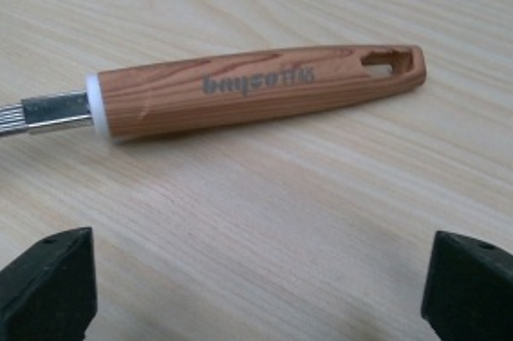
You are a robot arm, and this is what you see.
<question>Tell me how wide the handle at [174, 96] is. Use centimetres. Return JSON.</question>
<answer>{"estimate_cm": 2}</answer>
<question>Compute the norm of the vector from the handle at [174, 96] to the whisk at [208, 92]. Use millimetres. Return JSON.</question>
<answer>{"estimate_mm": 11}</answer>
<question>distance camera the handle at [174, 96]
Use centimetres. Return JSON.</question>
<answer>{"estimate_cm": 12}</answer>
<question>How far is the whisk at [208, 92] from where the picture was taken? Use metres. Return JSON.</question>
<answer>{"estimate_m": 0.13}</answer>
